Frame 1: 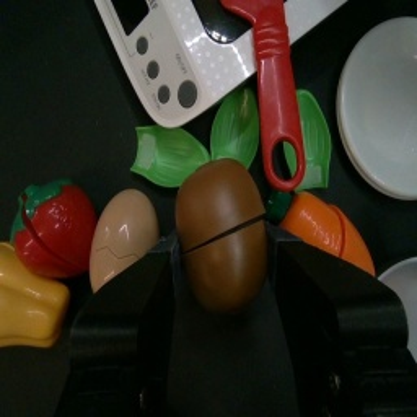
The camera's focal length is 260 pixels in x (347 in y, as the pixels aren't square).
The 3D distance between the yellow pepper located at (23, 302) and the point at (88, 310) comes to 0.115 m.
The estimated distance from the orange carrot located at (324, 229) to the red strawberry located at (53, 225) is 0.166 m.
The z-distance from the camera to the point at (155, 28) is 0.166 m.
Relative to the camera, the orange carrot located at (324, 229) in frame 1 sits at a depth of 0.160 m.
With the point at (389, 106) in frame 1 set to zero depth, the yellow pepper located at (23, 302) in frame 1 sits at -0.028 m.
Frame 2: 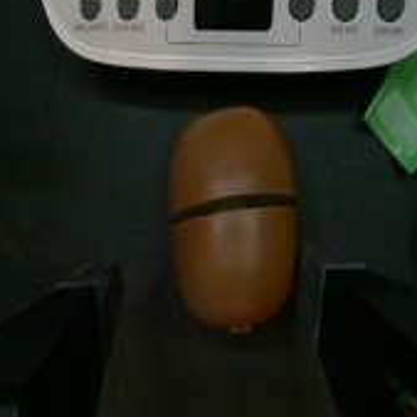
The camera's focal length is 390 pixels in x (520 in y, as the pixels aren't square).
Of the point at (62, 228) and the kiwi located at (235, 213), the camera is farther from the point at (62, 228).
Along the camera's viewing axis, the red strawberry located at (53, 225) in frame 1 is 0.151 m out.
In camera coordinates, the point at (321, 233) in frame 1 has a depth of 0.159 m.
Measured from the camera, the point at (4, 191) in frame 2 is 0.178 m away.
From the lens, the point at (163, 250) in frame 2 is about 0.170 m away.
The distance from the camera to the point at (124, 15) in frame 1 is 0.170 m.
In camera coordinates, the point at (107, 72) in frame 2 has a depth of 0.172 m.
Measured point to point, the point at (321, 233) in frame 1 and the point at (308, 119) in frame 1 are 0.064 m apart.
